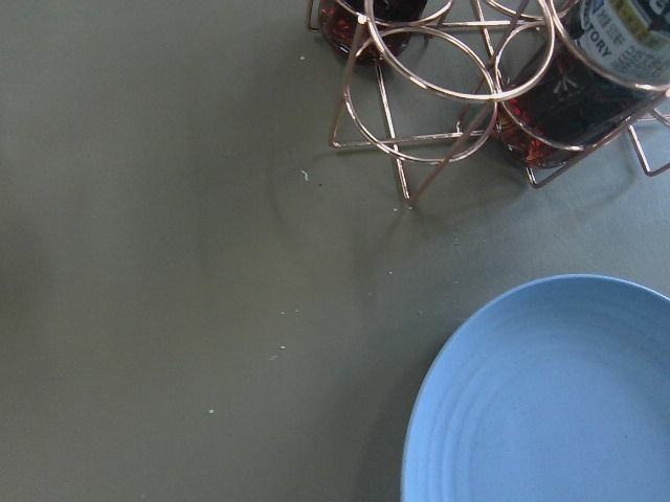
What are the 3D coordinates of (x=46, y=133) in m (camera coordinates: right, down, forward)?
(-0.171, -0.071, 0.287)

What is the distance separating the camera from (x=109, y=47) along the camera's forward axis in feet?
1.013

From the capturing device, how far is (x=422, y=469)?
0.814 feet

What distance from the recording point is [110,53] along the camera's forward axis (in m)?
0.308

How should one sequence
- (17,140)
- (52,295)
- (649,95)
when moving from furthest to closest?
(17,140) → (52,295) → (649,95)

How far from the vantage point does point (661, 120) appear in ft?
1.172

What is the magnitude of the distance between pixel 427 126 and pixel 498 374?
16.6 centimetres

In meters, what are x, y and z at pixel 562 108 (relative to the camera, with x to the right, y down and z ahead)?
(0.123, -0.079, 0.262)

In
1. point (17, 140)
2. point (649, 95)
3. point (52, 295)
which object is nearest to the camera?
point (649, 95)

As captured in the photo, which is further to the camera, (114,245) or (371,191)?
(371,191)

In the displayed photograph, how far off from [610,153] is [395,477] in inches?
10.43

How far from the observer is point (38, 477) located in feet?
0.781

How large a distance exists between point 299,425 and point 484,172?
19.8 cm

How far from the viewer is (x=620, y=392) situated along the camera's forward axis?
0.962ft

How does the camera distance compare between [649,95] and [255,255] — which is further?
[255,255]

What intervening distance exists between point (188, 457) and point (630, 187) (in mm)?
332

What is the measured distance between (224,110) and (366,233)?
0.120 m

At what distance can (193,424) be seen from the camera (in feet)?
0.839

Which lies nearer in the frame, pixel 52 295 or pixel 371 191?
pixel 52 295

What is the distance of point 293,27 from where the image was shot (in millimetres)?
333

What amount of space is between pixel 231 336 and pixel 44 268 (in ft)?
0.357

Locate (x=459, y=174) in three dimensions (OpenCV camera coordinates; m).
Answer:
(0.081, -0.053, 0.321)

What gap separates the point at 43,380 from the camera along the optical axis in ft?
0.823
